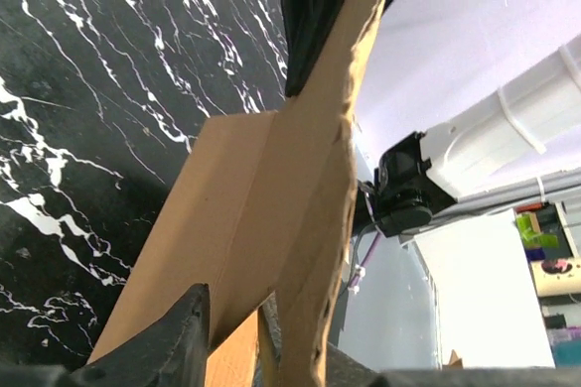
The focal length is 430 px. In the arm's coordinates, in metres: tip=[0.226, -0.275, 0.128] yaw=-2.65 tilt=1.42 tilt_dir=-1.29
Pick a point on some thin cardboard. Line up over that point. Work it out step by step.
Thin cardboard: pixel (216, 247)
Spot straight below the gripper: (45, 336)
Offset right in the image ≈ 0.030 m
Offset up in the image ≈ 0.036 m
Image right, in the arm's axes = (cos(yaw), sin(yaw)) = (cos(-2.65), sin(-2.65)) = (-0.882, -0.472)
Image up, in the arm's axes = (-sin(yaw), cos(yaw)) = (0.472, -0.882)
Move = offset right × image right + offset up × image up = 0.030 × (-0.882, -0.472) + 0.036 × (0.472, -0.882) = (-0.009, -0.046) m
Target = tip + move = (0.226, -0.275) + (-0.009, -0.046) = (0.217, -0.321) m
Length of the move = √((-0.009)² + (-0.046)²) = 0.047 m
Lined up to begin with (within 0.02 m)? 0.047 ≥ 0.02, so no
